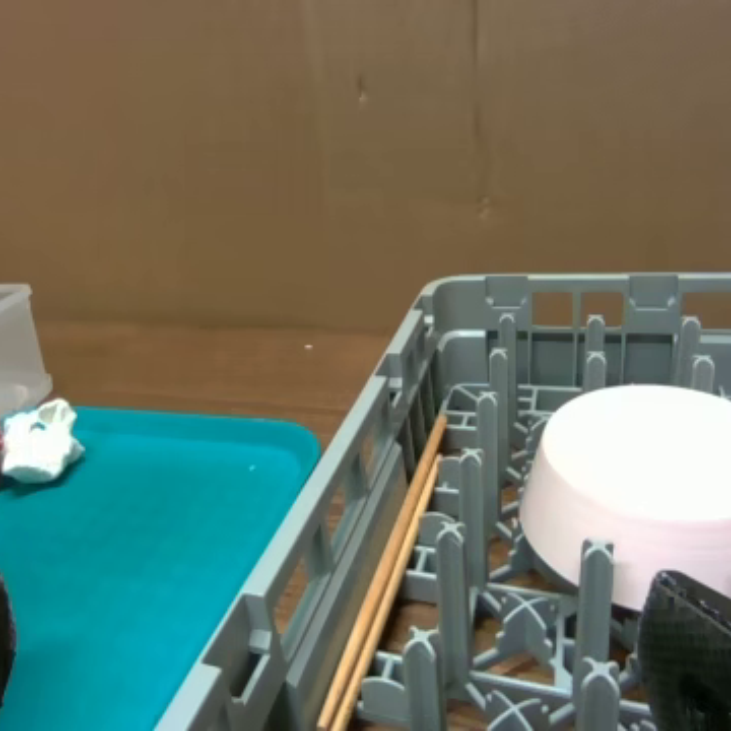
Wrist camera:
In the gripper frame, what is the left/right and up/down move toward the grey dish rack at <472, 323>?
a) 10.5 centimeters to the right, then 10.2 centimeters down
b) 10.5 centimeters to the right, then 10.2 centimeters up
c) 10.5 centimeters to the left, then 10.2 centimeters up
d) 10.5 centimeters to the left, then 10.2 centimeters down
a
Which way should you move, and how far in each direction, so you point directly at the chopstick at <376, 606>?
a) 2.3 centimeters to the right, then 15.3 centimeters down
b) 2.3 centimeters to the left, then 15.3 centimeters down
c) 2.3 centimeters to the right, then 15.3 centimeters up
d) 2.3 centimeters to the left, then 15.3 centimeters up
a
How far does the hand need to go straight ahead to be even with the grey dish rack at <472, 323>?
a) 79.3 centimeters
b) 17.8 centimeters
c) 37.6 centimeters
c
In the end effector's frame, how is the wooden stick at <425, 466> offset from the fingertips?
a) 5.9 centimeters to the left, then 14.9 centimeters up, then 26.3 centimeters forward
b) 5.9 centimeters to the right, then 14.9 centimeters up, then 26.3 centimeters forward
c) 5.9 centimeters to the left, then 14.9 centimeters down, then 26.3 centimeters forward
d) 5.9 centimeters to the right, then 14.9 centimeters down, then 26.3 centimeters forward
d
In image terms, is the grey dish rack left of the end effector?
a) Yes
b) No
b
